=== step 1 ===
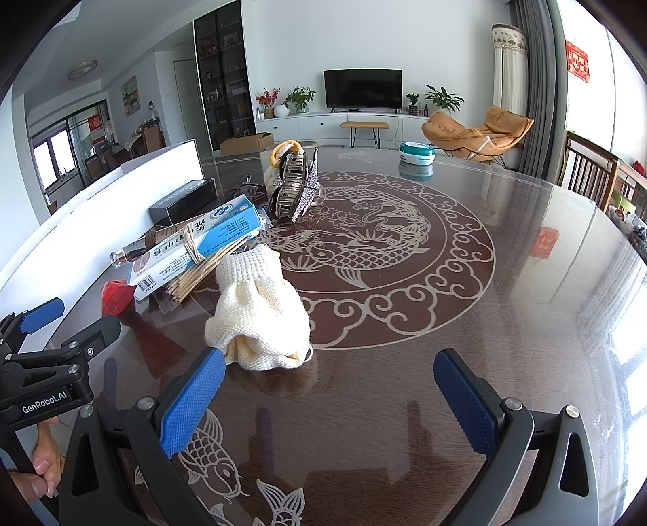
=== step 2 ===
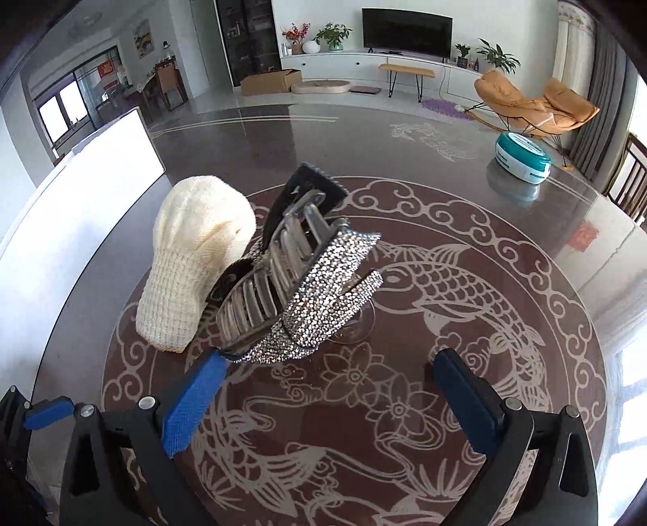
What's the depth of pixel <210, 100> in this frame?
2464 mm.
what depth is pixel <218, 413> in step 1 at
125 mm.
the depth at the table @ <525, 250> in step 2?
147 mm.
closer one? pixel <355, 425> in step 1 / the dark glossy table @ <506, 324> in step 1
Pixel <355, 425> in step 1.
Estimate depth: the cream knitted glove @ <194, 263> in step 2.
118 mm.
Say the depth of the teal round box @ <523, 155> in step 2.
179 mm.
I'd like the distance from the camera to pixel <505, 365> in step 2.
106 mm.
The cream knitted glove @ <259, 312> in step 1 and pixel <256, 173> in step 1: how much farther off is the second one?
324 mm.
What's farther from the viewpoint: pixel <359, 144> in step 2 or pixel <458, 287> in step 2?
Pixel <359, 144> in step 2.
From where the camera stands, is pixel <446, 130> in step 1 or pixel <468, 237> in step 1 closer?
Pixel <468, 237> in step 1.
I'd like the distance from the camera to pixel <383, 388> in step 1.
134 mm.
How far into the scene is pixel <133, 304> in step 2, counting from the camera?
146 mm.
